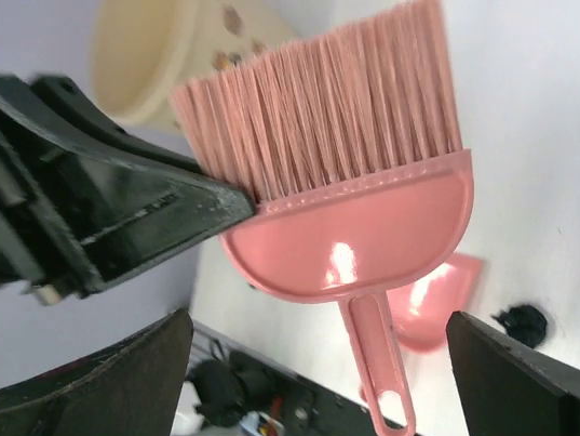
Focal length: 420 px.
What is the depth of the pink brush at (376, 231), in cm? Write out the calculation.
True span: about 10.9 cm
Endpoints: (249, 279), (472, 197)
Apparent span = sqrt((472 - 249)^2 + (279 - 197)^2) = 238 px
Depth = focal length * true span / apparent span = 420 * 10.9 / 238 = 19.2 cm
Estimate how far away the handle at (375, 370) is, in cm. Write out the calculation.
True span: about 2.1 cm
Endpoints: (360, 375), (402, 363)
Apparent span = sqrt((402 - 360)^2 + (375 - 363)^2) = 44 px
Depth = focal length * true span / apparent span = 420 * 2.1 / 44 = 20.0 cm
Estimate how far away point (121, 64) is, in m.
0.612
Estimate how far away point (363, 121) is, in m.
0.175
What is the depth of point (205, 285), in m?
0.797
